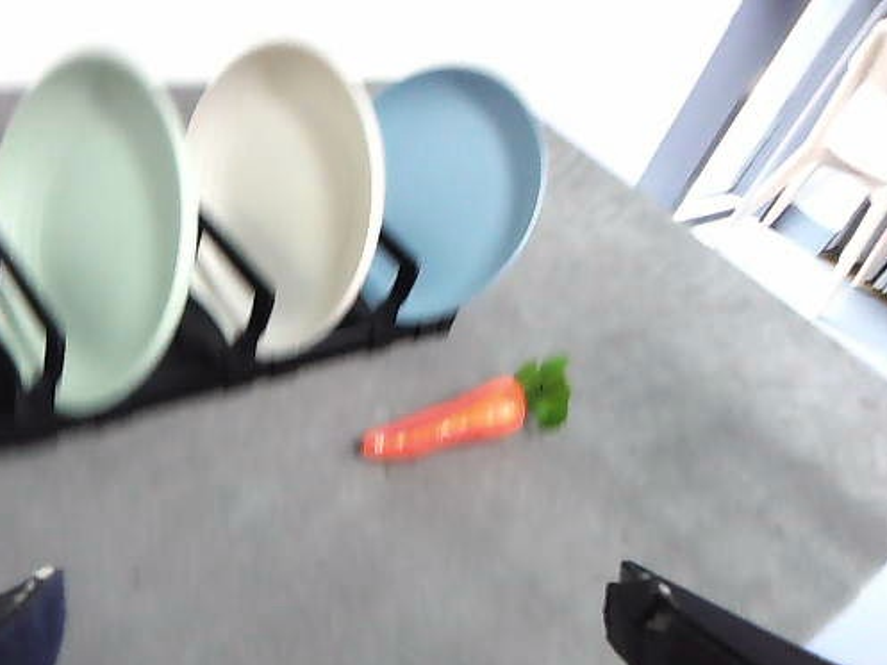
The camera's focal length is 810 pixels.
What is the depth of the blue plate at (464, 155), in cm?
64.9
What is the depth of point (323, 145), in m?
0.534
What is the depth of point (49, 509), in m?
0.466
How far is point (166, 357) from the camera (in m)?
0.568
